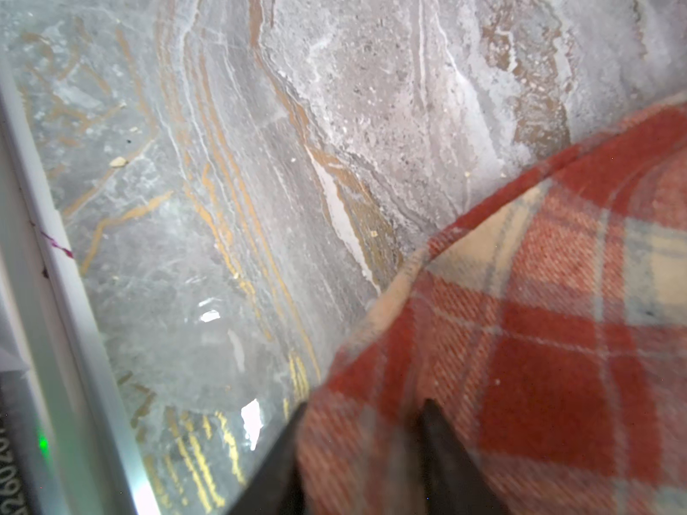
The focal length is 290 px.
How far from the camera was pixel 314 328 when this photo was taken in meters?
0.11

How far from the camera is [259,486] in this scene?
0.210 feet

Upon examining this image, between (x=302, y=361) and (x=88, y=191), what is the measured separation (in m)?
0.10

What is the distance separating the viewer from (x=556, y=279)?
104 mm

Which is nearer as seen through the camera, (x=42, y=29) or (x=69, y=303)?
(x=69, y=303)

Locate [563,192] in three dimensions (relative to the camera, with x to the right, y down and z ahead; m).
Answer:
(0.089, -0.025, 0.110)

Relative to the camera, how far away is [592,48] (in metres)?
0.14

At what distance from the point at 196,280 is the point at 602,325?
14.9 centimetres

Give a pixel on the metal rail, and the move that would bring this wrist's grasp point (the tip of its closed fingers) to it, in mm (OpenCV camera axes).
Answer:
(58, 290), offset (-109, -38, 16)

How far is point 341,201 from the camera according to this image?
11.8cm

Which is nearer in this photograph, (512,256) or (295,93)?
(512,256)

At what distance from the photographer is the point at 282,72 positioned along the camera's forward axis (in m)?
0.13

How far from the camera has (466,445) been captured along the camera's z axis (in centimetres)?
8.8

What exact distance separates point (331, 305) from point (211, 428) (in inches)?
2.16

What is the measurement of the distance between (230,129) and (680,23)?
0.24 m

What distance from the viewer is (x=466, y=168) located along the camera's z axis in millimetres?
122

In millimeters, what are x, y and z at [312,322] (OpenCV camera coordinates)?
(-11, 22, 108)
